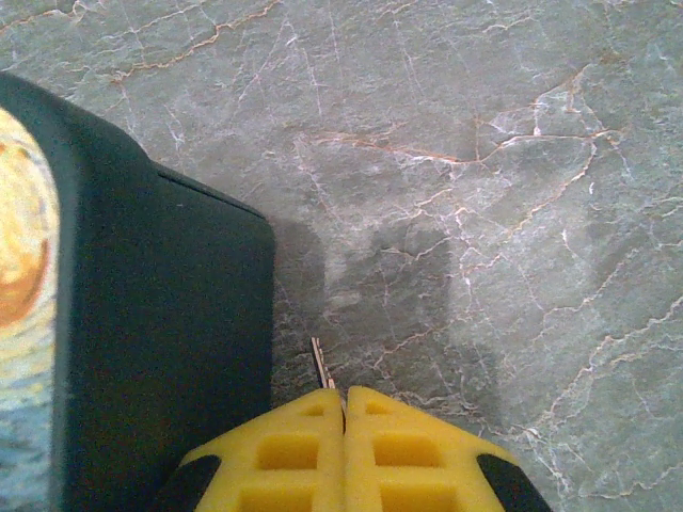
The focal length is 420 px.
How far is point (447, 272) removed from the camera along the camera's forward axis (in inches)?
4.38

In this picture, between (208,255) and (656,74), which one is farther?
(656,74)

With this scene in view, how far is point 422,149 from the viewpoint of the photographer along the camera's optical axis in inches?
4.47

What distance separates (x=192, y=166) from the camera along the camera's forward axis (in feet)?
0.40

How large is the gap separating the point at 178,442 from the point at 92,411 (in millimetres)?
21

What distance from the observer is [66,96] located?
4.99 inches

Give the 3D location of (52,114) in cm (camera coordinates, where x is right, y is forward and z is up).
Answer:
(-3.4, 4.7, 1.6)

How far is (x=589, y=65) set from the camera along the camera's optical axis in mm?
110

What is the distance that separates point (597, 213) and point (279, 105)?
0.298 ft

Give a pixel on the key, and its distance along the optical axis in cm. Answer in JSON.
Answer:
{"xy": [321, 366], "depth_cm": 11.3}

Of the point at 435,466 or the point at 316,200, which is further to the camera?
the point at 316,200

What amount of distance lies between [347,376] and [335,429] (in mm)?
40

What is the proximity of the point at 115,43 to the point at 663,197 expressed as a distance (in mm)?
161

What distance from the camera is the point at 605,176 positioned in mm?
108

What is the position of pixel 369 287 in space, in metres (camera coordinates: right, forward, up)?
(0.006, 0.113, -0.009)

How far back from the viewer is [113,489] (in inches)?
2.04

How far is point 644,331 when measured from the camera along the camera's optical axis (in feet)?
0.34
